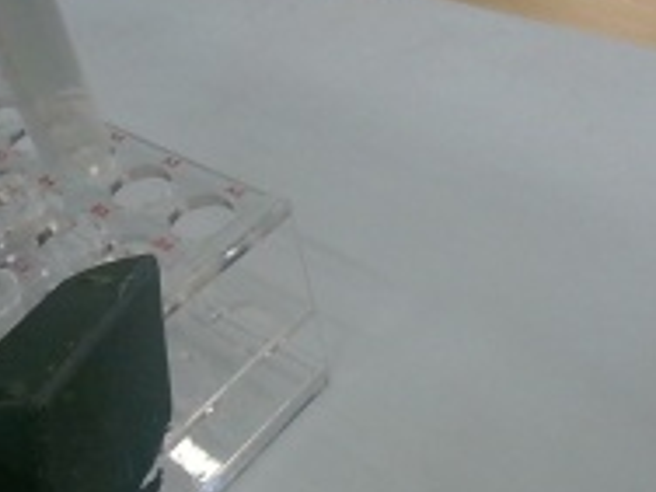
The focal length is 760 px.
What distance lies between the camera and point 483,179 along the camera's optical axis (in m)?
0.298

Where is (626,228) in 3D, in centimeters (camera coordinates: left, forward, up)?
(-10.7, 26.7, 0.6)

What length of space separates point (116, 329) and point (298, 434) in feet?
0.470

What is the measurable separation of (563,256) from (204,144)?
0.165m

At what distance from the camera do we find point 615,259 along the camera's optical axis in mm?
256

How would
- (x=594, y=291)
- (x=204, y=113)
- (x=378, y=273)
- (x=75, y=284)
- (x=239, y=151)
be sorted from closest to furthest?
(x=75, y=284), (x=594, y=291), (x=378, y=273), (x=239, y=151), (x=204, y=113)

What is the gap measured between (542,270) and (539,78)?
0.126 meters

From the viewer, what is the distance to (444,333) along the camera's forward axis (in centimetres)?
24.3

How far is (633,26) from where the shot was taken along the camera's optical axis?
41.2 centimetres

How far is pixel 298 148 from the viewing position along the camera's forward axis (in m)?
0.330

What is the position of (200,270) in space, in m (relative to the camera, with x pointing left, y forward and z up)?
(0.028, 0.173, -0.006)

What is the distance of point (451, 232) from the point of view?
0.278 meters

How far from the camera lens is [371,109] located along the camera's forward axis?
0.346m

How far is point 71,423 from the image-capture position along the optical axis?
0.246ft

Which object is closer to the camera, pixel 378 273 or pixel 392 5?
pixel 378 273

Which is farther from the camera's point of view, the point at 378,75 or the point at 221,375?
the point at 378,75

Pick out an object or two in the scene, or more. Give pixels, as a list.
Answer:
- clear rack (22,235)

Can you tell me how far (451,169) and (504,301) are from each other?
0.246ft
